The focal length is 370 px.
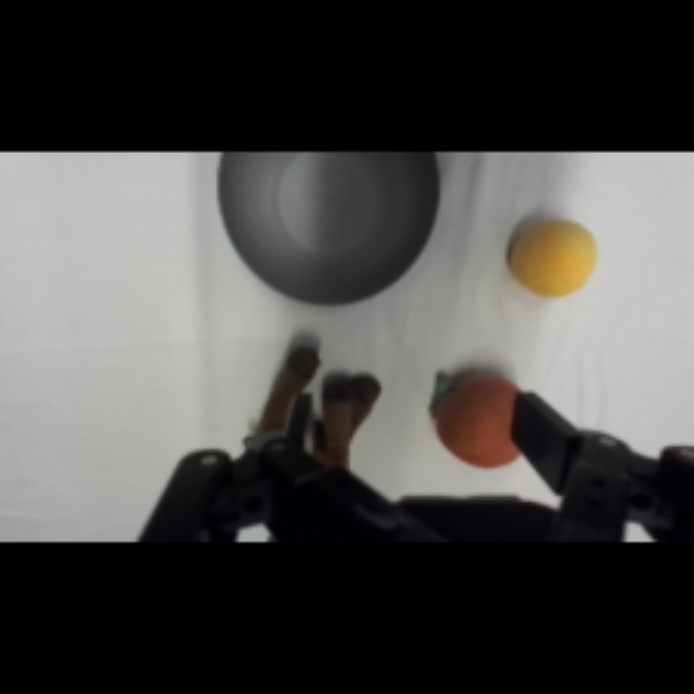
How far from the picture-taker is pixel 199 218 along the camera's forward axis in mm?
358

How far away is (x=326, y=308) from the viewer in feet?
1.262

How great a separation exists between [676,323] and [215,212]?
0.489 meters

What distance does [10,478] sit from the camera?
17.23 inches

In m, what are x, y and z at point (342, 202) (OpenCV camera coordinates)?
(-0.006, -0.140, 0.351)

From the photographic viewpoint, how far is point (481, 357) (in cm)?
40.4

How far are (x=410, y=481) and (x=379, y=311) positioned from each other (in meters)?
0.212

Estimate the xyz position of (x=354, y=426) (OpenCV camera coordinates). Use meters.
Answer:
(0.007, 0.078, 0.392)

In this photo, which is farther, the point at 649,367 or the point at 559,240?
the point at 649,367

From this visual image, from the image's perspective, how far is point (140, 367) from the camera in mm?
400

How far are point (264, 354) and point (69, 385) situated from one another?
0.215 metres

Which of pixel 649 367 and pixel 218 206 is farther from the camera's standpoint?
pixel 649 367

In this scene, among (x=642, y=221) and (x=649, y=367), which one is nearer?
(x=642, y=221)

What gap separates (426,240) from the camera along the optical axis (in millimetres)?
347

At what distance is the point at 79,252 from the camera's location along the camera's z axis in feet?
1.196

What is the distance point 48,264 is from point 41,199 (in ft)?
0.197

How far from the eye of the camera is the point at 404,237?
0.351 meters

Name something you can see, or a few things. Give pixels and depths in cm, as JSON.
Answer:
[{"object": "white table", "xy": [94, 342], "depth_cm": 39.1}]
